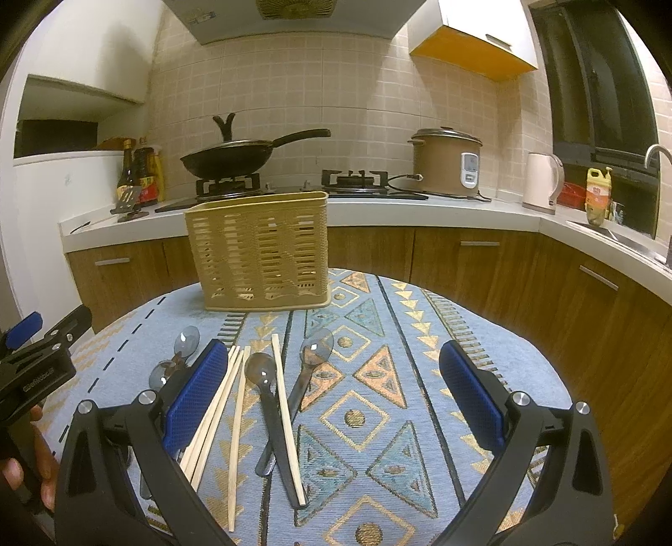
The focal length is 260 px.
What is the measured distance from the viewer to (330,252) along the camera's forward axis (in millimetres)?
561

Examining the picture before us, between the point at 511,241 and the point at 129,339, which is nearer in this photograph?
the point at 129,339

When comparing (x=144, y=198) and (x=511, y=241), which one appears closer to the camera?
(x=511, y=241)

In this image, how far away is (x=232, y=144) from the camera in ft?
1.942

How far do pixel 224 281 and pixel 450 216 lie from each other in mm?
496

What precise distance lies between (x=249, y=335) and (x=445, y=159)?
2.592 feet

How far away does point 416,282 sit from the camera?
62.7 cm

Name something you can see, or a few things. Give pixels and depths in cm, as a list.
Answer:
- yellow slotted utensil basket (260, 250): 30.1 cm
- brown rice cooker (447, 161): 73.9 cm
- white kettle (542, 180): 70.3 cm
- dark spoon (262, 377): 22.5 cm
- patterned blue-and-gold cloth (378, 377): 22.5 cm

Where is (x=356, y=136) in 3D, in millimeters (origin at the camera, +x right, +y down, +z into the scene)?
(95, -581, 988)

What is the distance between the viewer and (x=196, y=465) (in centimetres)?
13.1

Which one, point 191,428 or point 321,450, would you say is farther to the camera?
point 321,450

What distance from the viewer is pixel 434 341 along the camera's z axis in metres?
0.267

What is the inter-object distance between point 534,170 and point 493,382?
1.069 metres

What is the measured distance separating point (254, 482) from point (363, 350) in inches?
6.72

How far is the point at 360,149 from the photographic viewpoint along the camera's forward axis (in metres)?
1.011

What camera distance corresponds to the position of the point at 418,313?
1.041 ft

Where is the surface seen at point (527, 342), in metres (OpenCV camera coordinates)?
(0.249, 0.089, 0.257)

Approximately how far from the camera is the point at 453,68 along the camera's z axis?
0.876 meters
